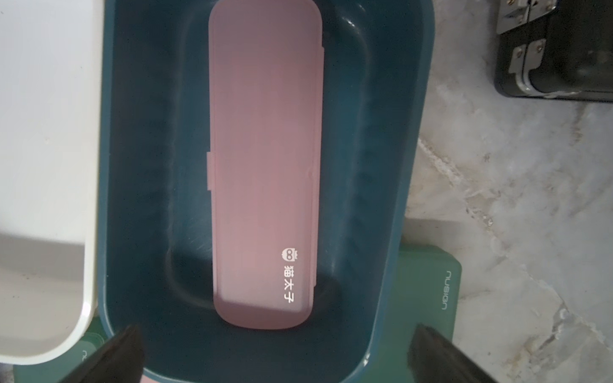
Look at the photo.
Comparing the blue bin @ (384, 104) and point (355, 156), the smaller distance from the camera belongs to the blue bin @ (384, 104).
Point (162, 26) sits 166 mm from the camera.
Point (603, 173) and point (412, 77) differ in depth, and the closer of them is point (412, 77).
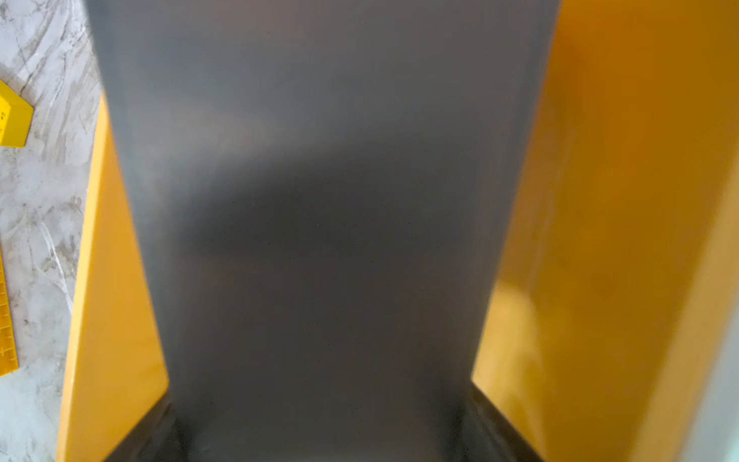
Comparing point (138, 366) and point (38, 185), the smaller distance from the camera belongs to point (138, 366).
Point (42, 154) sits 212 mm from the camera.
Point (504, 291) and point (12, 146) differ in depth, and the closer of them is point (504, 291).
